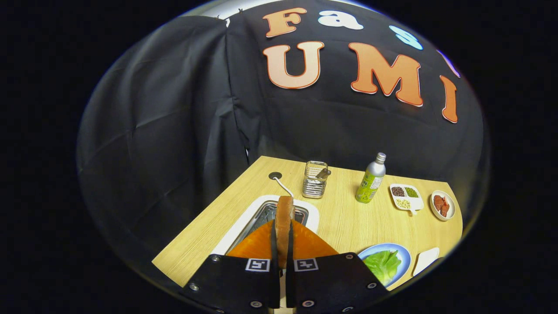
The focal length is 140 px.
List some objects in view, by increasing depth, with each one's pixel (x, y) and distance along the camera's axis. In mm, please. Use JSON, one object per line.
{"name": "white divided dish", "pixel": [249, 216], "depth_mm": 210}
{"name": "green spray bottle", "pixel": [375, 172], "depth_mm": 356}
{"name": "orange letter", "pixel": [278, 74], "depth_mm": 619}

